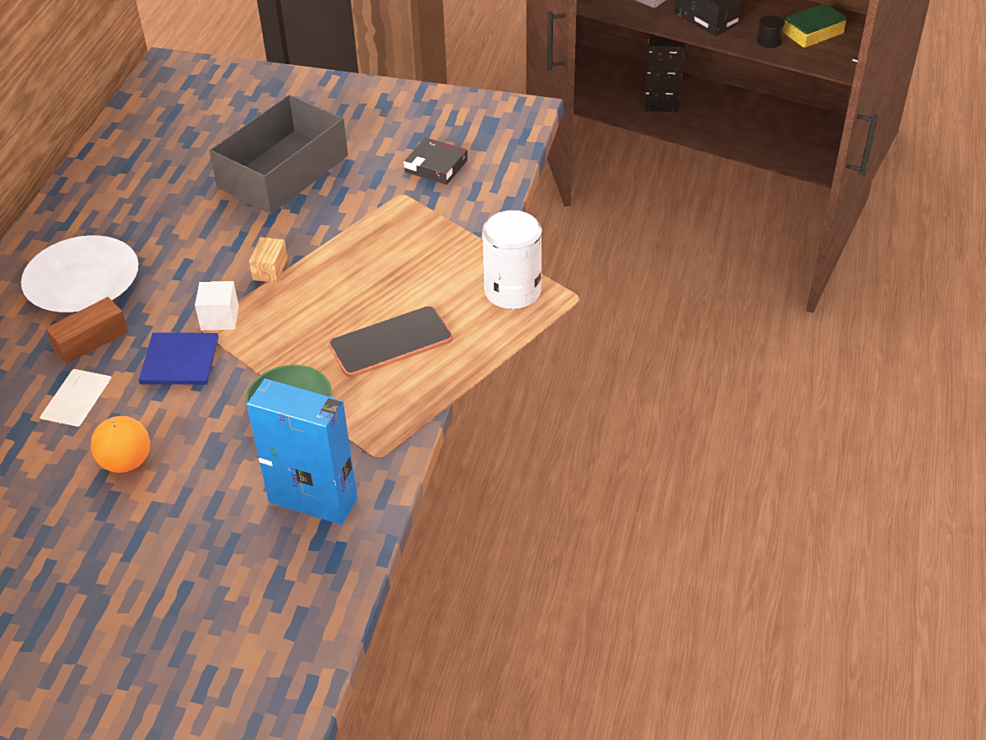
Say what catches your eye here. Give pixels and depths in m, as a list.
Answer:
- tile (179, 358): 1.665 m
- plate (79, 273): 1.790 m

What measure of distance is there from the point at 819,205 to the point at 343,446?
173.6cm

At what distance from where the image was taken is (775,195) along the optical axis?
9.506ft

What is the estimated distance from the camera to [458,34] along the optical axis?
3370 millimetres

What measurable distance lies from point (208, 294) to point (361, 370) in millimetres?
226

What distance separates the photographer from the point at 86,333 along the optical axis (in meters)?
1.669

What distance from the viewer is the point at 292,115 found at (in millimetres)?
1988

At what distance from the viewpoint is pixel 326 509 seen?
1479mm

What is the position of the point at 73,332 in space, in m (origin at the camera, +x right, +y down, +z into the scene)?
(-0.523, -0.047, 1.663)

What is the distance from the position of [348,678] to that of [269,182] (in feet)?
2.521

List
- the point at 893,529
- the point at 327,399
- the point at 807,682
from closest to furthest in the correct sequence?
the point at 327,399
the point at 807,682
the point at 893,529

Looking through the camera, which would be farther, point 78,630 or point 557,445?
point 557,445

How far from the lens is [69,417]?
161.1 cm

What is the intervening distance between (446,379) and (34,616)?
546 millimetres

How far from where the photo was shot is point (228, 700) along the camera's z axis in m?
1.339

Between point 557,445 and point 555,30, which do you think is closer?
point 557,445

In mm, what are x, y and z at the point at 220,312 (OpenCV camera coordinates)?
(-345, -73, 1688)

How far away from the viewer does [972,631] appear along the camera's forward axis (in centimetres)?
212.1
